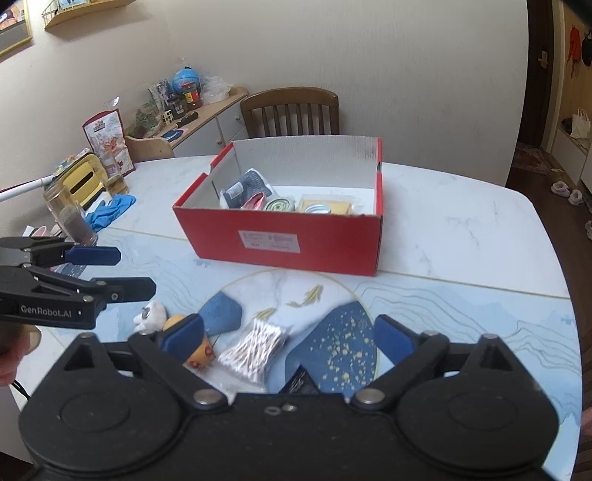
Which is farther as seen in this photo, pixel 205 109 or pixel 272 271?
pixel 205 109

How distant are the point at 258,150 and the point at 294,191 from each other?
10.7cm

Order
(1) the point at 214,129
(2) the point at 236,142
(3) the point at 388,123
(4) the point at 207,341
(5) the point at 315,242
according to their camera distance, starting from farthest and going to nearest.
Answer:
(3) the point at 388,123 > (1) the point at 214,129 > (2) the point at 236,142 > (5) the point at 315,242 > (4) the point at 207,341

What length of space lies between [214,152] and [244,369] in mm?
938

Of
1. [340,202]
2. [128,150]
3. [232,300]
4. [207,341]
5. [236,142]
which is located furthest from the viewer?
[128,150]

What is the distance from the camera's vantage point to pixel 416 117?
3.331ft

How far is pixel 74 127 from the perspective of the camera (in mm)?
690

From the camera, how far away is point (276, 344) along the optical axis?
0.990ft

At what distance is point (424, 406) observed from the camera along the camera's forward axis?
4.9 cm

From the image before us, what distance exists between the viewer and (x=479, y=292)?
309 millimetres

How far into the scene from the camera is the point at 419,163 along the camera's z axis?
1173mm

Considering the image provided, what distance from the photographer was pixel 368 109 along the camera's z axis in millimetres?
1072

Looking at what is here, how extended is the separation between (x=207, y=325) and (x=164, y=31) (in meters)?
1.404

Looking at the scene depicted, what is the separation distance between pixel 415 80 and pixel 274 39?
627mm

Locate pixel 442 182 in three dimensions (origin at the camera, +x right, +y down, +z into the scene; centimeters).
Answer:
(30.9, -14.1, 48.2)

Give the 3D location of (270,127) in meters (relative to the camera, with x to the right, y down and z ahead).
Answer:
(-0.094, -0.602, 1.227)

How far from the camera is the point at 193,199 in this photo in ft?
1.320

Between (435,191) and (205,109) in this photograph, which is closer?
(435,191)

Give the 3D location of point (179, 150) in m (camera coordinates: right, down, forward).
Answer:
(-0.371, -0.340, 0.827)

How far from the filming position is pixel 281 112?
1.168 m

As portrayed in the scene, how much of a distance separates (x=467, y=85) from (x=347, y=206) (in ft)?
3.200

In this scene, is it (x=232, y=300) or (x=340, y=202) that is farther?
(x=340, y=202)

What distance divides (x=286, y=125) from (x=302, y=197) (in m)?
0.859
